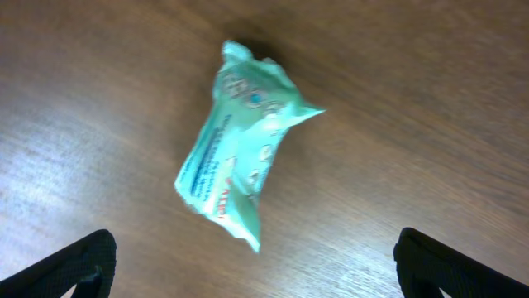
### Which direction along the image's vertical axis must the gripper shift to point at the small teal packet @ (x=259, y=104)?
Up.

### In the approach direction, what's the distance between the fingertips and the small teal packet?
Approx. 7.5cm.

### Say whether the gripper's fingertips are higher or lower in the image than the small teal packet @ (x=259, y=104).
Lower.

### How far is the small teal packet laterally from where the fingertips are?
Left by 0.2cm.

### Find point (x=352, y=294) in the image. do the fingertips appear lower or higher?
Higher.

